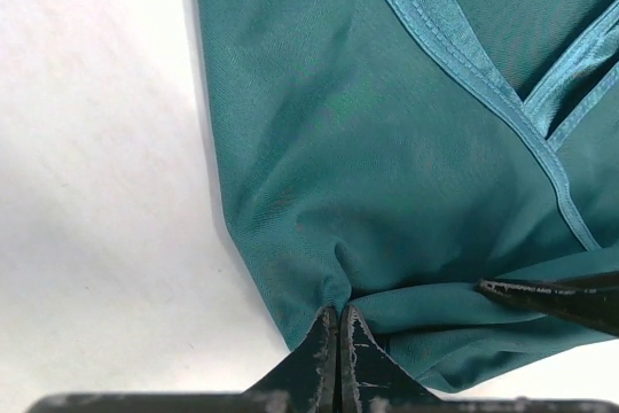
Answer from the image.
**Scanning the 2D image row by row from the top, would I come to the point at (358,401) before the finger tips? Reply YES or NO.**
NO.

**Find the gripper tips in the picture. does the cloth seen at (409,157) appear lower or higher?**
The cloth seen at (409,157) is higher in the picture.

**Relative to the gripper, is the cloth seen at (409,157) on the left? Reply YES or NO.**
NO

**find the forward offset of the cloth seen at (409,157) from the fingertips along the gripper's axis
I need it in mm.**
51mm from the fingertips.

